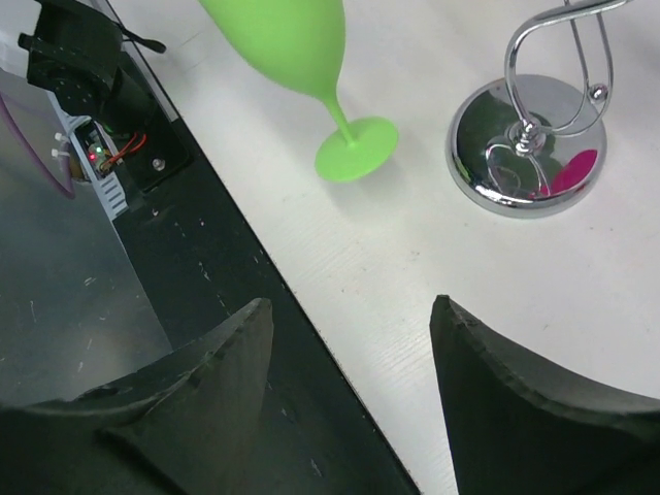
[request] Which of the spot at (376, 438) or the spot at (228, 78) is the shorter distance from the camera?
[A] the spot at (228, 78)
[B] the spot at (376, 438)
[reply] B
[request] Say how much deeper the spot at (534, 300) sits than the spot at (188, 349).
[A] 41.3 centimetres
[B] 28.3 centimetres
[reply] B
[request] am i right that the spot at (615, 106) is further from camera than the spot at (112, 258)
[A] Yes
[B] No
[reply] B
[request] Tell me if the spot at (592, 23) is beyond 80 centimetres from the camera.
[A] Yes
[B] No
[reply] B
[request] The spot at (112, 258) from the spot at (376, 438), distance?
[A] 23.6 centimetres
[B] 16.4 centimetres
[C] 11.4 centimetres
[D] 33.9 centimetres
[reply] D
